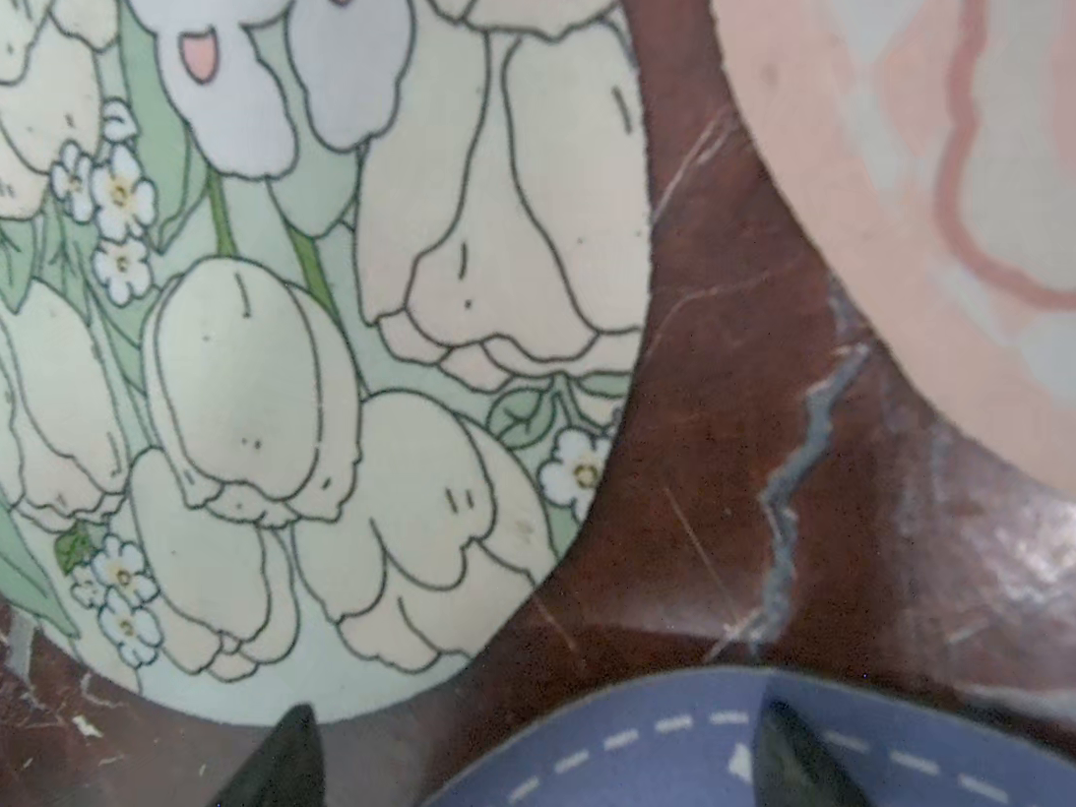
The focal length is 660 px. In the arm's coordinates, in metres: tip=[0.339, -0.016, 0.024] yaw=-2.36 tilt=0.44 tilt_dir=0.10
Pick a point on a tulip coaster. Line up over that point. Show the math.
Tulip coaster: at (222, 121)
Going straight down, the gripper lands at: (549, 706)
Gap right in the picture: about -0.056 m
Gap up in the picture: about 0.083 m
Picture right, in the arm's axes = (cos(yaw), sin(yaw)) = (cos(-2.36), sin(-2.36)) = (-0.710, -0.704)
Picture up, in the arm's axes = (-sin(yaw), cos(yaw)) = (0.704, -0.710)
Move = gap right * picture right + gap up * picture up = -0.056 * (-0.710, -0.704) + 0.083 * (0.704, -0.710) = (0.098, -0.020) m
Target = tip + move = (0.339, -0.016) + (0.098, -0.020) = (0.437, -0.036) m
Length of the move = sqrt(0.098^2 + (-0.020)^2) = 0.100 m
Lined up to begin with (within 0.02 m)? 0.100 >= 0.02, so no
